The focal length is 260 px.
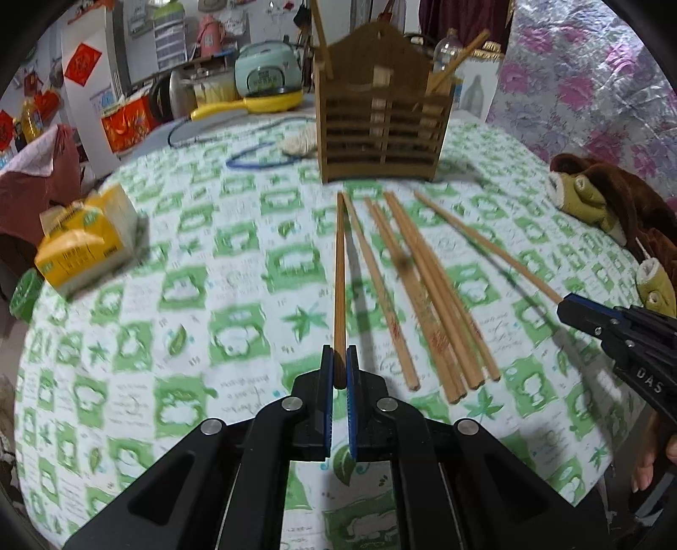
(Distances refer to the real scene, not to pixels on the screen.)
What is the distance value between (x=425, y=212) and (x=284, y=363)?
199 millimetres

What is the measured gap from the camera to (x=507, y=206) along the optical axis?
0.888 ft

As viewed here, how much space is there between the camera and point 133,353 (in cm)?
14.7

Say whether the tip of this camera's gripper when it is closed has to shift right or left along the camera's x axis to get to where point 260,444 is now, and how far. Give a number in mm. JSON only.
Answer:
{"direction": "left", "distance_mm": 20}

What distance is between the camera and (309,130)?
1.038 ft

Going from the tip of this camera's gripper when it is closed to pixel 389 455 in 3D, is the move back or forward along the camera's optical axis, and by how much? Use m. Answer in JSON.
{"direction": "back", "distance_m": 0.068}

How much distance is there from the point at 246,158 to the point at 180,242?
17.1 cm

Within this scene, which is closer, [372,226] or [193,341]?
[193,341]

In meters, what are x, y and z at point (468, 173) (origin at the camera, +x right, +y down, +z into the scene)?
(0.183, -0.163, 0.312)

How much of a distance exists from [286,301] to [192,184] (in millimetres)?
232

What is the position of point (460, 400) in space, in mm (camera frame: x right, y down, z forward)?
(76, 71, 140)

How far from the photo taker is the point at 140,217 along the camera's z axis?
0.245 metres

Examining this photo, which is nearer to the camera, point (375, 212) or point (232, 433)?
point (232, 433)

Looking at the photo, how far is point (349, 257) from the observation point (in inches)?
8.20

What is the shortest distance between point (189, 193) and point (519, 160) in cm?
58.1

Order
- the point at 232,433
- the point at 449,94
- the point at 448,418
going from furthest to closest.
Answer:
the point at 449,94, the point at 448,418, the point at 232,433

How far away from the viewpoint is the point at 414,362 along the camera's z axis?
15.7 centimetres

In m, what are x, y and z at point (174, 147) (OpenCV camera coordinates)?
(-0.328, -0.280, 0.384)

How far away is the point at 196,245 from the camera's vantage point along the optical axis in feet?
0.700

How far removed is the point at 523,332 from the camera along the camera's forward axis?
0.552 ft

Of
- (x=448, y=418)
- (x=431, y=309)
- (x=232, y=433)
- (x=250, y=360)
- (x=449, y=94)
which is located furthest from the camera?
(x=449, y=94)

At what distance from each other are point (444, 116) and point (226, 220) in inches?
10.15

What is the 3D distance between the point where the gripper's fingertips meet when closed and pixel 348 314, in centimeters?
5.0

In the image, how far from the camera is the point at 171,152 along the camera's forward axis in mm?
367

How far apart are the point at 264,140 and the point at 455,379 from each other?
409mm

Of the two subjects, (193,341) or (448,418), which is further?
(193,341)

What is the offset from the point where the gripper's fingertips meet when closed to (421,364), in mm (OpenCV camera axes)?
(53, 14, 25)
